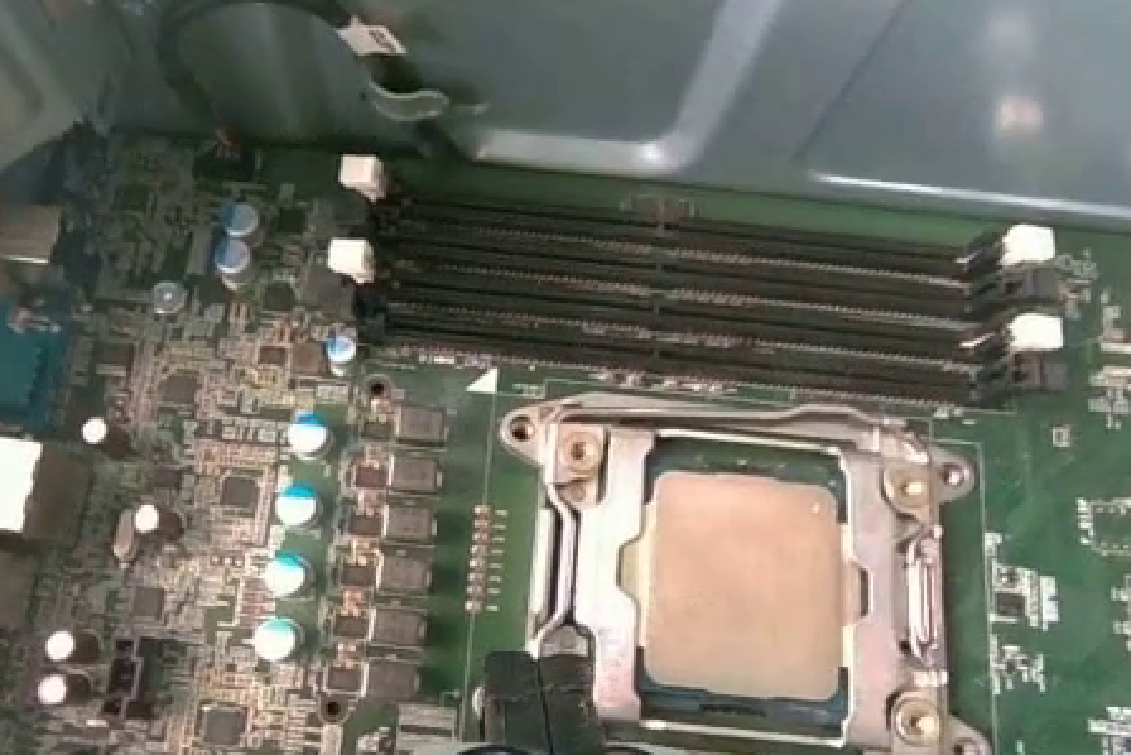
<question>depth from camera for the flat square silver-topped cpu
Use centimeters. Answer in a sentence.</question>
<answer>It's roughly 20.0cm from the lens.</answer>
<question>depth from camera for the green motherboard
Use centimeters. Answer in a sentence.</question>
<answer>It's roughly 21.0cm from the lens.</answer>
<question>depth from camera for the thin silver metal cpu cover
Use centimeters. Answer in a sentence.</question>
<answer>It's roughly 21.6cm from the lens.</answer>
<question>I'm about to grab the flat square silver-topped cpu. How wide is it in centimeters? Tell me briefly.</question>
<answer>Maybe 4.2cm.</answer>
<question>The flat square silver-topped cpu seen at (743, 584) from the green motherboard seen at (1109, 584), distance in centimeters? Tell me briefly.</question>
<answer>Roughly 8.1cm.</answer>
